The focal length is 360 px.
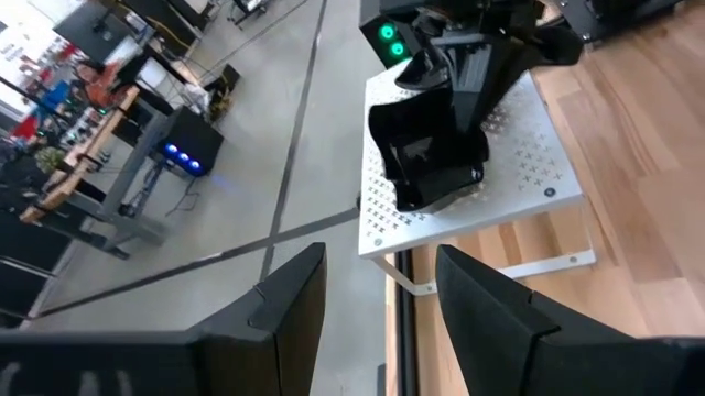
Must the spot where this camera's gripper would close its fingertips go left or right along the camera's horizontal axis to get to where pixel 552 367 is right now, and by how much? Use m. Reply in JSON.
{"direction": "right", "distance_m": 0.021}

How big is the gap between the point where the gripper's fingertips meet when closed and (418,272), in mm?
404

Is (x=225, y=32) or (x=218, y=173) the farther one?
(x=225, y=32)

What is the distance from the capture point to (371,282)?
1597 mm

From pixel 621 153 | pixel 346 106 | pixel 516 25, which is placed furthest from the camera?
pixel 346 106

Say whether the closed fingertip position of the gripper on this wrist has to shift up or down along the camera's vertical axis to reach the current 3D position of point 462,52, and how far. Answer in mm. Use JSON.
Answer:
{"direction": "up", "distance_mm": 137}

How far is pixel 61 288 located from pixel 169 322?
2.497 metres

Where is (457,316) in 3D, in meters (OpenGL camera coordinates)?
(0.026, -0.029, -0.090)

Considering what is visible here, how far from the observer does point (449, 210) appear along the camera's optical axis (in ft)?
1.149

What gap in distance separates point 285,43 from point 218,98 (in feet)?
3.225

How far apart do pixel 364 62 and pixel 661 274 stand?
269.3 cm

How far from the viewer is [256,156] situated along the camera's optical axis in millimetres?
2930

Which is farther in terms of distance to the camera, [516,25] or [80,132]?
[80,132]

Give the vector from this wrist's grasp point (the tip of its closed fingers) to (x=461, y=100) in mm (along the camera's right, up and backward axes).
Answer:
(77, 102, -183)

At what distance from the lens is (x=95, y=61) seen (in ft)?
10.071

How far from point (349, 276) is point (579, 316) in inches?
65.17

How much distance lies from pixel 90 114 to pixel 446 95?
3503 mm

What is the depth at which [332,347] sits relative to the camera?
1.531 m

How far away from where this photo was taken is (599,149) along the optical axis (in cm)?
44.1

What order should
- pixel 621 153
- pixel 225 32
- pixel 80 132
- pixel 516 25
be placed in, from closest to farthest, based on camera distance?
pixel 516 25
pixel 621 153
pixel 80 132
pixel 225 32

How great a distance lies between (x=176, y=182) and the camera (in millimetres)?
3578

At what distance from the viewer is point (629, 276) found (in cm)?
35.3

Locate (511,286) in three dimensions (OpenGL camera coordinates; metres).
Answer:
(0.034, -0.019, -0.078)

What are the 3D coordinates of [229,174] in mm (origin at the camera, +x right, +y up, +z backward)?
(-1060, 226, -3021)

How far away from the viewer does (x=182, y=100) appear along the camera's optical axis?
3834mm

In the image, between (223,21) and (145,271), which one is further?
(223,21)

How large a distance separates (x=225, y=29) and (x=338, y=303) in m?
4.697
